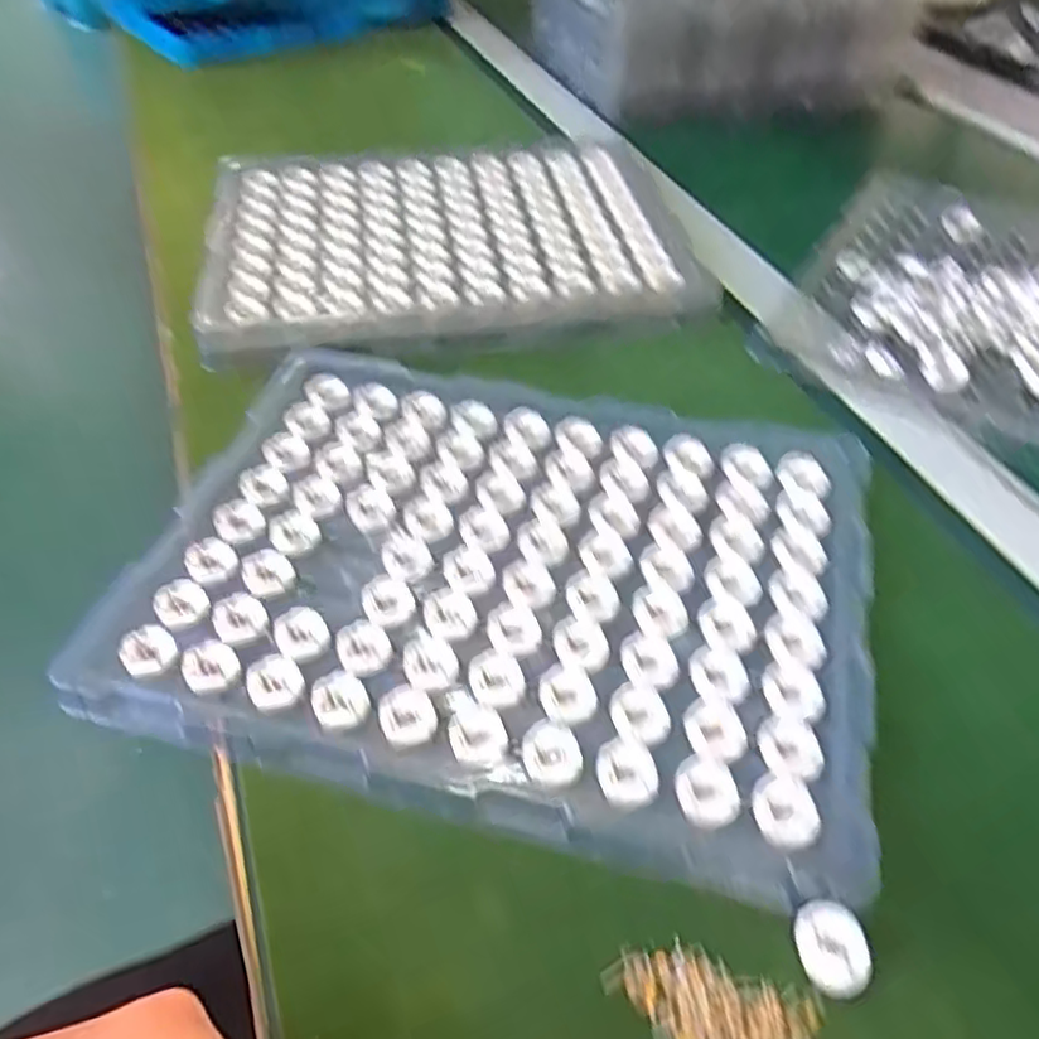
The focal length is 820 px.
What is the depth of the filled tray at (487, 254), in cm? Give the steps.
Edges: (190, 314), (714, 277)
Physical size ≈ 39.2 cm
Apparent size = sqrt((714 - 190)^2 + (314 - 277)^2) = 525 px
Depth = focal length * physical size / apparent size = 820 * 39.2 / 525 = 61.2 cm
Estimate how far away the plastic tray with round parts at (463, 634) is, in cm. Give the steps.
Edges: (51, 665), (879, 889)
Physical size ≈ 42.8 cm
Apparent size = sqrt((879 - 51)^2 + (889 - 665)^2) = 858 px
Depth = focal length * physical size / apparent size = 820 * 42.8 / 858 = 40.9 cm
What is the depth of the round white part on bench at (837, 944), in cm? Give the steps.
Edges: (817, 900), (850, 1000)
Physical size ≈ 3.7 cm
Apparent size = sqrt((850 - 817)^2 + (1000 - 900)^2) = 105 px
Depth = focal length * physical size / apparent size = 820 * 3.7 / 105 = 28.9 cm
